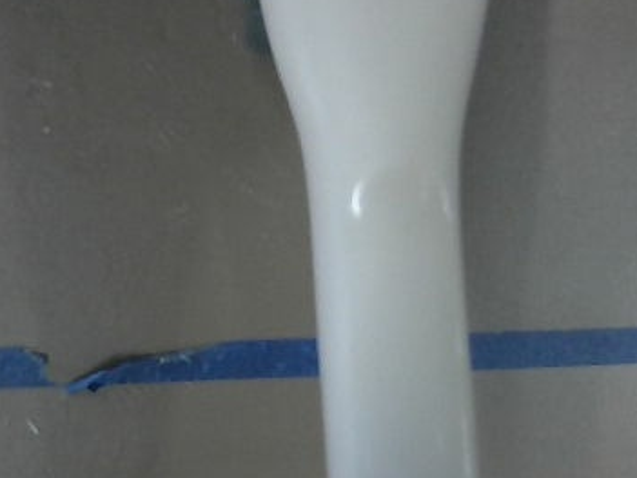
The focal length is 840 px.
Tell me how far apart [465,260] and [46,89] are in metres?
0.100

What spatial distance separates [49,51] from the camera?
0.555 ft

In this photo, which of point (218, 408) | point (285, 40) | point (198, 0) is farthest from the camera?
point (218, 408)

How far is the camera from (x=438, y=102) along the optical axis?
5.08 inches

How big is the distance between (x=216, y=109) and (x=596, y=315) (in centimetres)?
10.5

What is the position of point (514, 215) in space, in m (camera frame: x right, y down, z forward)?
(0.046, -0.005, 0.196)

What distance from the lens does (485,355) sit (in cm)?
20.5

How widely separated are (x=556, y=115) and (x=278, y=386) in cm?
8.9

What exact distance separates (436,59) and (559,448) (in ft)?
0.421

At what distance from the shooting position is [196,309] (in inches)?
7.44

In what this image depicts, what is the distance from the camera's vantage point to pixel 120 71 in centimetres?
17.3

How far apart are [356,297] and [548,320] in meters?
0.093

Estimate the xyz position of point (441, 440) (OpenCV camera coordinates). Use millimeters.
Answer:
(19, 31, 130)

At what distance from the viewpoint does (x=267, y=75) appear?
17.8 centimetres

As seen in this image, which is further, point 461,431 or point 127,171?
point 127,171

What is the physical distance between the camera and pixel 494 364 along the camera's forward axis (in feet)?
0.676

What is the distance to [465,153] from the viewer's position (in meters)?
0.190

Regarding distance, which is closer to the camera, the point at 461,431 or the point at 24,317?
the point at 461,431

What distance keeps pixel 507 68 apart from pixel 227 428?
4.11 inches

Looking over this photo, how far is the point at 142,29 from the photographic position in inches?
6.75

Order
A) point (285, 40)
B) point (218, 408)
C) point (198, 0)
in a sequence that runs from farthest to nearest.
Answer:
point (218, 408) → point (198, 0) → point (285, 40)

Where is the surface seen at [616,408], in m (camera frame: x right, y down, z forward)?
(0.077, 0.044, 0.216)

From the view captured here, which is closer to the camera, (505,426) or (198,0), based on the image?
(198,0)
